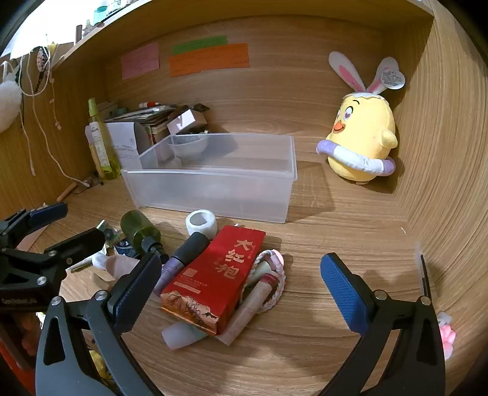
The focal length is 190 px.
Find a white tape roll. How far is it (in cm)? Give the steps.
Location: (200, 220)
Edge pixels: (185, 219), (217, 226)
Size in the image = √((217 - 185)² + (226 - 219)²) = 33 px
Physical size ≈ 4.2 cm
Depth = focal length × physical size / size in the image = 190 × 4.2 / 33 = 24.2 cm
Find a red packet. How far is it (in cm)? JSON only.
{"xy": [202, 296], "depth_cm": 12.8}
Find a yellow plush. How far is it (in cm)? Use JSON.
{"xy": [361, 136], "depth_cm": 24.8}
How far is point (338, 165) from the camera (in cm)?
30.5
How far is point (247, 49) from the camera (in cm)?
32.0
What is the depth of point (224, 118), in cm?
43.6
